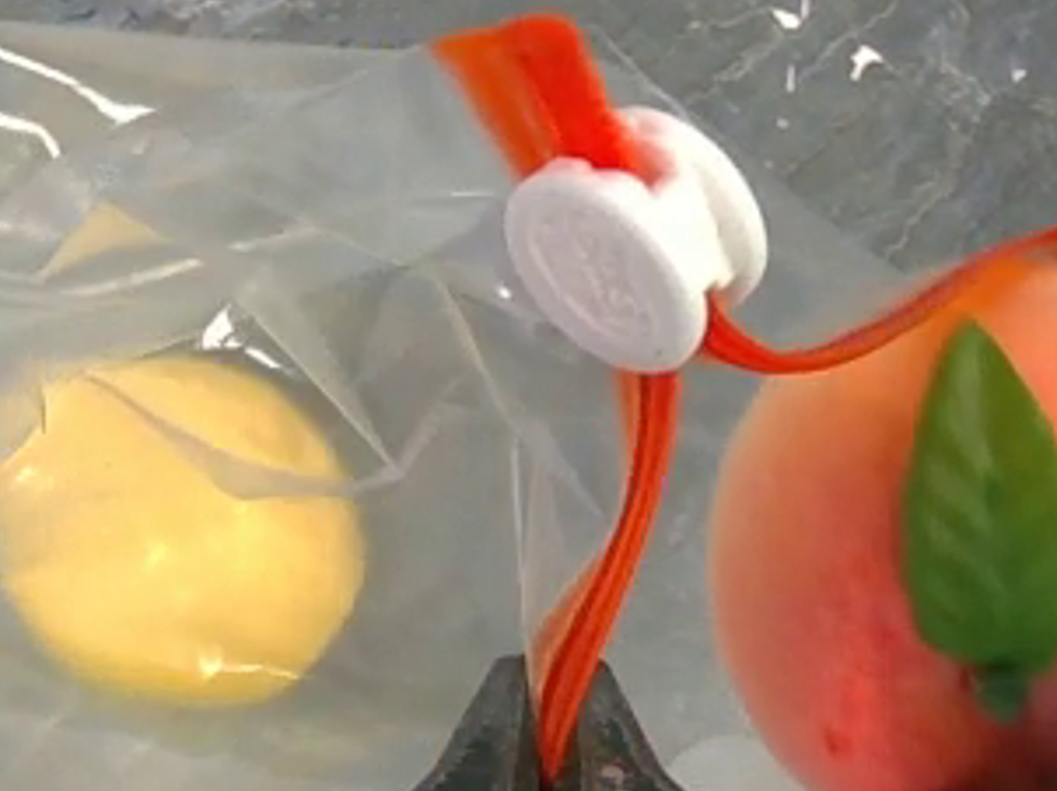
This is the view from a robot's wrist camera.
<question>If the yellow fruit near <166, 582> were pushed a little toward the left edge of the frame, would it get farther from the centre?</question>
<answer>Yes</answer>
<question>Swinging the camera to the left, is the yellow fruit near <166, 582> lost from view earlier or later than the middle of the current shot?</question>
<answer>Later</answer>
